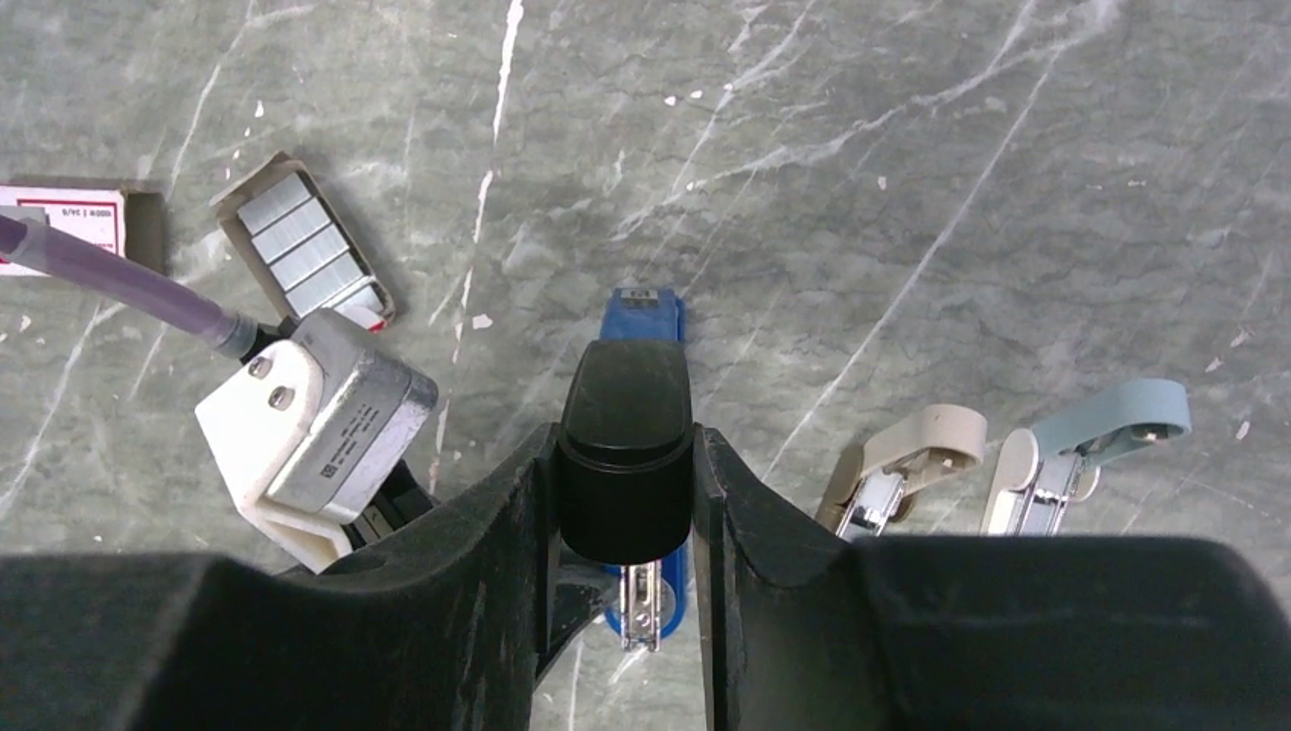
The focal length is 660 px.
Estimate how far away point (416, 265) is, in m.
0.283
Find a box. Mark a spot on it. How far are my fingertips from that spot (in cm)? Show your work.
Where the fingertips would meet: pixel (631, 445), depth ≈ 14.9 cm
Box: pixel (306, 259), depth ≈ 27.7 cm
Forward = object depth - fingertip depth = 27.7 - 14.9 = 12.8 cm
Right of the fingertips ≈ -14.2 cm
Down from the fingertips ≈ -6.2 cm
Straight-line distance = √(forward² + right² + down²) = √(12.8² + (-14.2)² + (-6.2)²) = 20.1 cm
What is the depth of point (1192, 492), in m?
0.284
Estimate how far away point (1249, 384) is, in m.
0.278
